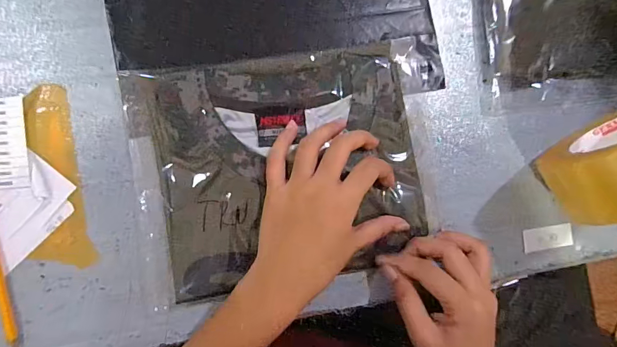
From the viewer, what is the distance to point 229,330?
0.283m

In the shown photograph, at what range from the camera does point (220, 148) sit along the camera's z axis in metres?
0.319

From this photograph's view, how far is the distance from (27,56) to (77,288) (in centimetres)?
19.0

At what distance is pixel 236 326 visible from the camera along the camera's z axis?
0.282m

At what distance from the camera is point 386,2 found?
0.359 meters

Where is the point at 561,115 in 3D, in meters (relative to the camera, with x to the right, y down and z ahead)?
(0.239, -0.055, 0.377)

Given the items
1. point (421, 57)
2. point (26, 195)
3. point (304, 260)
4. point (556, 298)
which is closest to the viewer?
point (304, 260)

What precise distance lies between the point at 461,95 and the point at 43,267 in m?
0.379

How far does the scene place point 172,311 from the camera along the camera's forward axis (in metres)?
0.324

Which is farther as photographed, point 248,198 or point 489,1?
point 489,1

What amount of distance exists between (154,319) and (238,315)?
3.41 inches

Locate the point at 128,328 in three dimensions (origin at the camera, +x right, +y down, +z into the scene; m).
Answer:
(-0.144, 0.124, 0.320)

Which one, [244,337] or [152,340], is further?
[152,340]

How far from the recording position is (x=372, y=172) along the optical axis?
30.5 centimetres

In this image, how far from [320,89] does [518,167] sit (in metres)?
0.196

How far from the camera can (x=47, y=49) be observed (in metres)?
0.321

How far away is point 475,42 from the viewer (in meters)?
0.364

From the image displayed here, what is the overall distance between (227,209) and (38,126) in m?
0.162

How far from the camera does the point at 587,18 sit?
0.365 m

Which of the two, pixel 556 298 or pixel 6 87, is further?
pixel 556 298

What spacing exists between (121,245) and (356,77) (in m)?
0.237

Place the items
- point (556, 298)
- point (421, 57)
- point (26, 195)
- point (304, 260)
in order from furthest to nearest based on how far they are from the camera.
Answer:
point (556, 298) > point (421, 57) > point (26, 195) > point (304, 260)

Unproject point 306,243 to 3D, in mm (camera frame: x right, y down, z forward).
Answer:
(-2, 49, 282)
